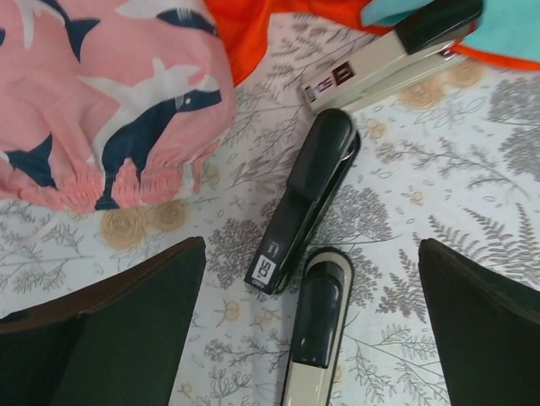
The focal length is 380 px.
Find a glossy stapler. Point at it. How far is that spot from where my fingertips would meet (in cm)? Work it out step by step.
Where the fingertips would meet: at (312, 244), depth ≈ 14.9 cm
Glossy stapler: at (409, 53), depth ≈ 27.4 cm
Ahead = object depth − fingertip depth = 27.4 − 14.9 = 12.5 cm
Right of the fingertips ≈ 6.8 cm
Down from the fingertips ≈ -12.0 cm
Total distance = √(ahead² + right² + down²) = √(12.5² + 6.8² + (-12.0)²) = 18.6 cm
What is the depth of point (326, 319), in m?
0.249
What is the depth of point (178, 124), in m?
0.283
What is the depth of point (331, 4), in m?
0.324
